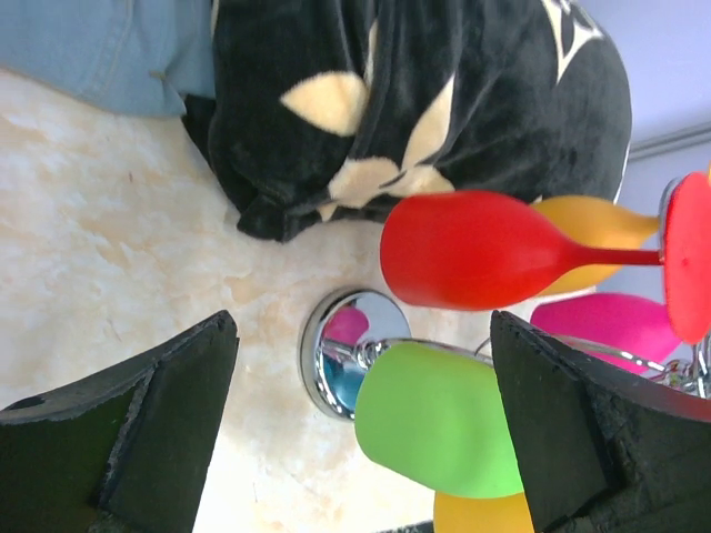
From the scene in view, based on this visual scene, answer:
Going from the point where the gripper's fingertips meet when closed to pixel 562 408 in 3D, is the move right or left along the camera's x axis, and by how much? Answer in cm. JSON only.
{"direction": "right", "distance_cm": 4.3}

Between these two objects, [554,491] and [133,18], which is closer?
[554,491]

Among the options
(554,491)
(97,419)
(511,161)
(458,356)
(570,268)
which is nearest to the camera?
(97,419)

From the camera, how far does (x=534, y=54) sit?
0.39 metres

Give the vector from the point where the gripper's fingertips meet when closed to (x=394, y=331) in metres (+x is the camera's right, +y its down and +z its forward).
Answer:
(0.038, 0.055, 0.351)

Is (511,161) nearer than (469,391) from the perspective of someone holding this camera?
No

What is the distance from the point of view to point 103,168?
34.2cm

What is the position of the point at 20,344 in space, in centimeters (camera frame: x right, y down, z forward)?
(-23.7, 5.4, 29.9)

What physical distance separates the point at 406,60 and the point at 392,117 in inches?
1.65

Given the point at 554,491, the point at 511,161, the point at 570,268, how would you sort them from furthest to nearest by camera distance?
the point at 511,161, the point at 570,268, the point at 554,491

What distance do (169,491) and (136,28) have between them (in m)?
0.35

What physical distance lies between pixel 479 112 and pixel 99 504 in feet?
1.27

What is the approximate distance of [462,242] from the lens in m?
0.25

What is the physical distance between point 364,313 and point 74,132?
12.17 inches

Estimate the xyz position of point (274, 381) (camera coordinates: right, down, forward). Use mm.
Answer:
(-83, 110, 419)

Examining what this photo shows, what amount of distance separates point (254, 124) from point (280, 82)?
3.6cm

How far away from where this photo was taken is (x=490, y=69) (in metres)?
0.37

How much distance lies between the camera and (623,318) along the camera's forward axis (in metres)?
0.34

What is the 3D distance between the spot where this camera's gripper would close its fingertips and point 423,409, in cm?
11.2

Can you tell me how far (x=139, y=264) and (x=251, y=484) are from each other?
221mm

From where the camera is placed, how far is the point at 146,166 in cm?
36.3

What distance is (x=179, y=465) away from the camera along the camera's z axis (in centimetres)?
10.3

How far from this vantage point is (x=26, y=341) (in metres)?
0.30

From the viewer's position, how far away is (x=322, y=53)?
0.988ft

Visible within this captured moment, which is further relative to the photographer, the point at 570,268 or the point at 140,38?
the point at 140,38

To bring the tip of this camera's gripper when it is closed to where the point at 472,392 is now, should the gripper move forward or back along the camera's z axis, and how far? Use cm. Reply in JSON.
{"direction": "forward", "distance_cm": 8.5}

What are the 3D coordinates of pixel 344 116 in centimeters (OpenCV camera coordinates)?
(-1.2, -11.2, 32.2)
